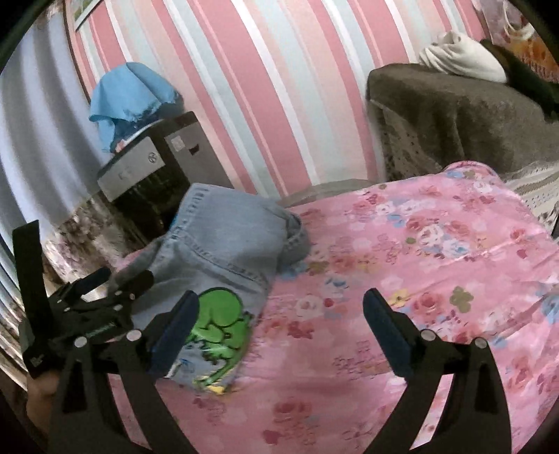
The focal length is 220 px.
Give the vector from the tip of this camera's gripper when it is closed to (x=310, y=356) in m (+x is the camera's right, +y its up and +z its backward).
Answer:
(0.030, -0.089, -0.055)

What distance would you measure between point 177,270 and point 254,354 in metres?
0.131

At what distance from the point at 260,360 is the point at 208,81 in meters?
0.860

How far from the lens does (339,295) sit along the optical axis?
0.230 m

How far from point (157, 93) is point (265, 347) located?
79.1cm

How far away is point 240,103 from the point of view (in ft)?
2.280

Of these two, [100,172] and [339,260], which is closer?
[339,260]

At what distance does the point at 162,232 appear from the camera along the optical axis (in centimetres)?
76.6

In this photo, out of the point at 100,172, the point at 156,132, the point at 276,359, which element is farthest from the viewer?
the point at 100,172

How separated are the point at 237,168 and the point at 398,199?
0.711m

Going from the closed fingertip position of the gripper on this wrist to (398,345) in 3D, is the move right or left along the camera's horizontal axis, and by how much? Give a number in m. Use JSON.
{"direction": "right", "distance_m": 0.045}

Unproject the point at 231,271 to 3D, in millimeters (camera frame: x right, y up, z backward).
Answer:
(-56, -49, -244)

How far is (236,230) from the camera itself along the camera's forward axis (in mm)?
263

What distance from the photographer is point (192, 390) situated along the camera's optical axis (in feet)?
0.602

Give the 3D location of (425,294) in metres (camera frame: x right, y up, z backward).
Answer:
(0.149, -0.066, -0.176)

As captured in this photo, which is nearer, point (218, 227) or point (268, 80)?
point (218, 227)

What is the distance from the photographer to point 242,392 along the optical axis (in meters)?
0.172

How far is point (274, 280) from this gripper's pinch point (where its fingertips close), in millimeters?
156

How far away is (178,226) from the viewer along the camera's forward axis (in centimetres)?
25.7

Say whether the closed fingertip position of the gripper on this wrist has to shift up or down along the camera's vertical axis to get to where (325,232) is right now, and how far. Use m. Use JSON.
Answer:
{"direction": "up", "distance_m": 0.032}

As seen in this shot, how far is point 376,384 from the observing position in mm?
133

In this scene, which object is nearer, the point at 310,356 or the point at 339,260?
the point at 310,356

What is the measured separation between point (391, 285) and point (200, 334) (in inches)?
8.23

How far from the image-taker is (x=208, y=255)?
24.5 centimetres

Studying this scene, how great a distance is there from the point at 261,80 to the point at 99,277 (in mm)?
753

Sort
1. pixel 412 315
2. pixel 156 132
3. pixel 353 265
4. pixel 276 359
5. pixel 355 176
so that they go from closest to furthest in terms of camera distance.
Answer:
pixel 412 315 → pixel 276 359 → pixel 353 265 → pixel 156 132 → pixel 355 176

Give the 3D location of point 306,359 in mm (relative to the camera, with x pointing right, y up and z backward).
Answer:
(27, -128, -183)
